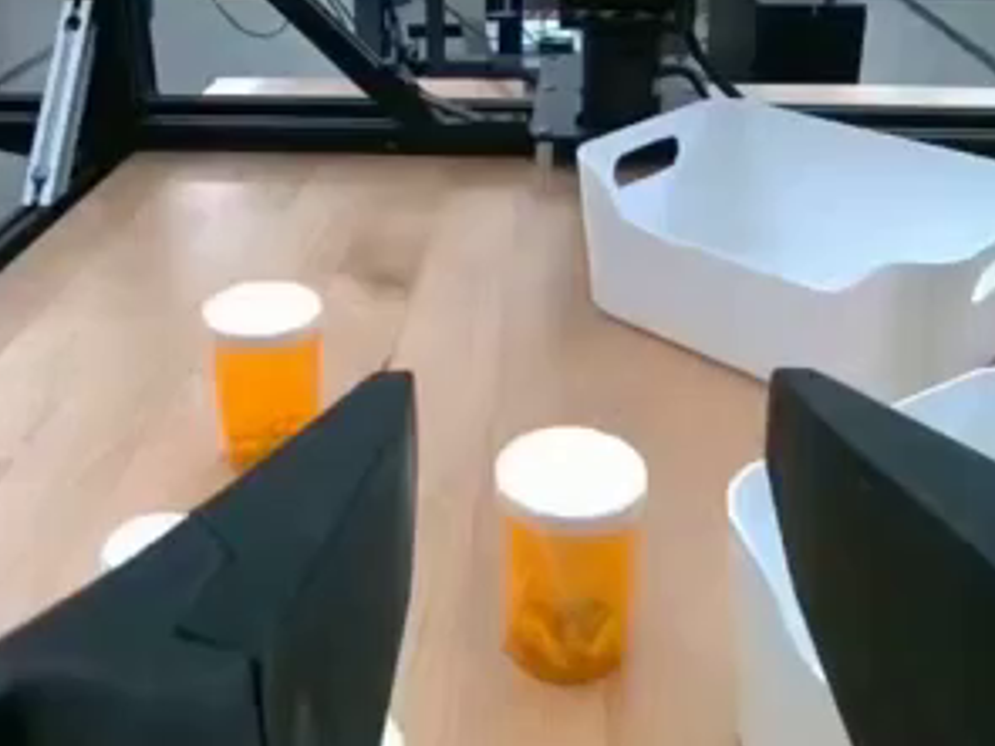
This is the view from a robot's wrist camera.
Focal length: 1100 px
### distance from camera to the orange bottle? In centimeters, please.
It's roughly 31.5 centimeters from the lens.

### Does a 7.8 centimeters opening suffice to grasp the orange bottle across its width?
yes

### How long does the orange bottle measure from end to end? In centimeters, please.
Probably 7.8 centimeters.

